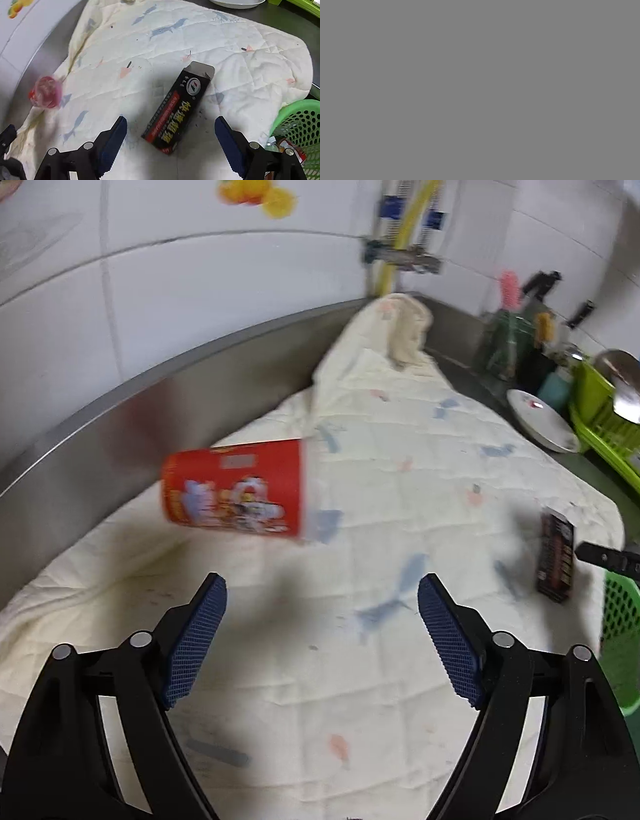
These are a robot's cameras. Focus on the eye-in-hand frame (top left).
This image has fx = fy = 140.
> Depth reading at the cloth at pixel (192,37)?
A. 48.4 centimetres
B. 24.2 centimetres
B. 24.2 centimetres
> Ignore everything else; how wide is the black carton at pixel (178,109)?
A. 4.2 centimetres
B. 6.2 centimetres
A. 4.2 centimetres
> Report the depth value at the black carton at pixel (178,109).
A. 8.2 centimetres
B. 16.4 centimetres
B. 16.4 centimetres
